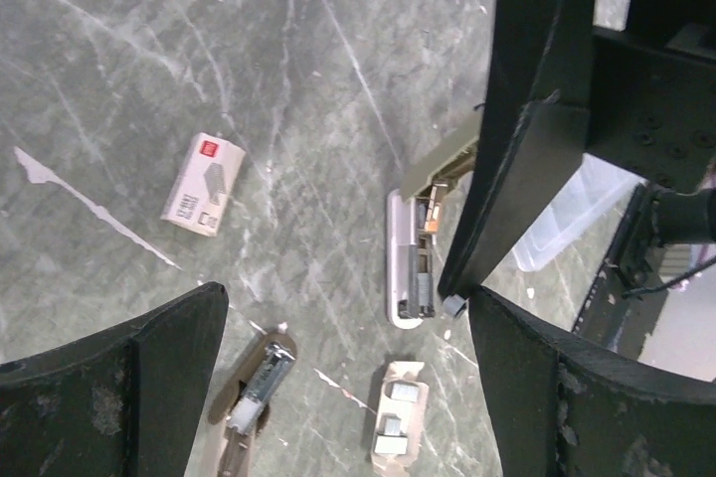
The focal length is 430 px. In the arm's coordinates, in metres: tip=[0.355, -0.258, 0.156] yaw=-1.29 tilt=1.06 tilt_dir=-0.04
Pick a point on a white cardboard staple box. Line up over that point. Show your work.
White cardboard staple box: pixel (201, 191)
Spot straight below the gripper: (245, 285)
Gap right in the picture ≈ -0.033 m
Gap up in the picture ≈ 0.053 m
Picture right, in the arm's axes = (cos(yaw), sin(yaw)) = (cos(-1.29), sin(-1.29)) = (0.277, -0.961)
Picture up, in the arm's axes = (-sin(yaw), cos(yaw)) = (0.961, 0.277)
Move = gap right × picture right + gap up × picture up = -0.033 × (0.277, -0.961) + 0.053 × (0.961, 0.277) = (0.042, 0.046) m
Target = tip + move = (0.355, -0.258) + (0.042, 0.046) = (0.397, -0.212) m
Length of the move = √(0.042² + 0.046²) = 0.062 m
Lined up to begin with (within 0.02 m)? 0.062 ≥ 0.02, so no
